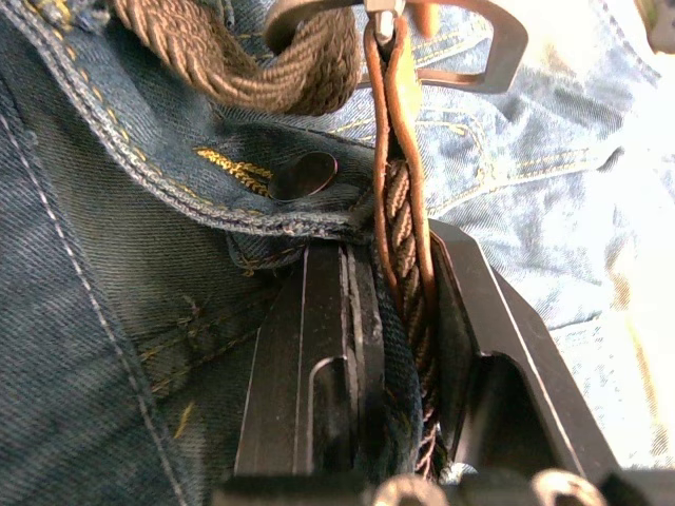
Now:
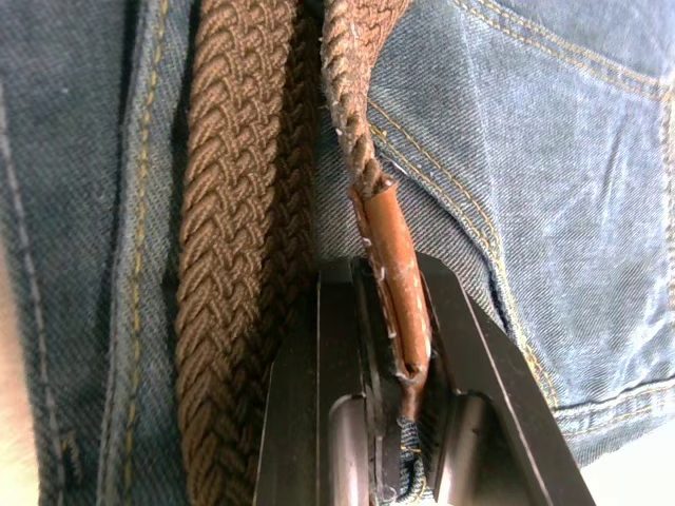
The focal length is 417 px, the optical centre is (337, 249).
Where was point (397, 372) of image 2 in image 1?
moved
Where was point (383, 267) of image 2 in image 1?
moved
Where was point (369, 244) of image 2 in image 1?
moved
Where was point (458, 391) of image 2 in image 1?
on the gripper
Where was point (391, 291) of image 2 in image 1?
moved
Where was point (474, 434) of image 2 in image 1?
on the gripper
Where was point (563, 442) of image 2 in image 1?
on the gripper
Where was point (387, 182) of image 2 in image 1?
moved
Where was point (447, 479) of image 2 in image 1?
on the gripper
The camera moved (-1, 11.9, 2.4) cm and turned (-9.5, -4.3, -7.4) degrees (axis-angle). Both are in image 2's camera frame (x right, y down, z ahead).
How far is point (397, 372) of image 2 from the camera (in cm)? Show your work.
In image 1: it moved, so can't triangulate
Depth by eye ≈ 6.0 cm
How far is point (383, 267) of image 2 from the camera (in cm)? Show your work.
In image 1: it moved, so can't triangulate
Depth by eye ≈ 6.3 cm
